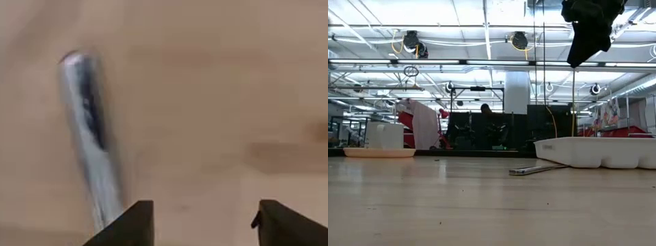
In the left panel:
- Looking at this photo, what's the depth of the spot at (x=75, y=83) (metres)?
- It's 0.141 m away.
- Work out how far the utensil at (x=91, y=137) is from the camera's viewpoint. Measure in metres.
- It's roughly 0.148 m from the lens.
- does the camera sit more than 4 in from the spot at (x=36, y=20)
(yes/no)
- Yes
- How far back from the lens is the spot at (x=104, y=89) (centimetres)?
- The depth is 14.3 cm.
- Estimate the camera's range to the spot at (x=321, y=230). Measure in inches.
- About 3.3 in.
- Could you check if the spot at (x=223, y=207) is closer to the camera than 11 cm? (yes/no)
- No
